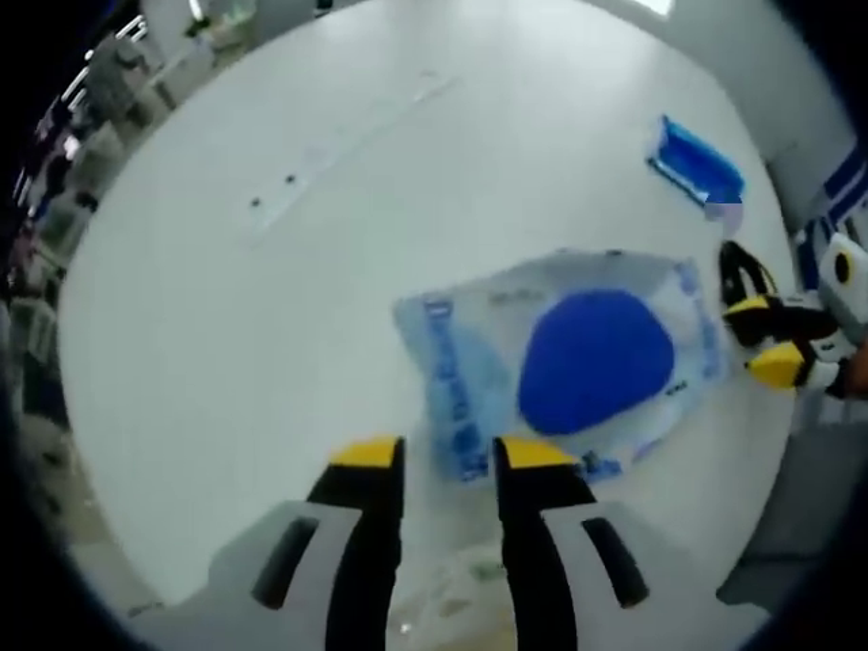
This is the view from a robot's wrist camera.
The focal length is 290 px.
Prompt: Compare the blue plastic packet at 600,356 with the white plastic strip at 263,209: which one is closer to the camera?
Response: the blue plastic packet

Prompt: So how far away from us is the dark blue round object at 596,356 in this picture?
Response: 14.2 cm

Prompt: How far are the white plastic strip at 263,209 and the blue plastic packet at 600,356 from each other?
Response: 25.5 cm

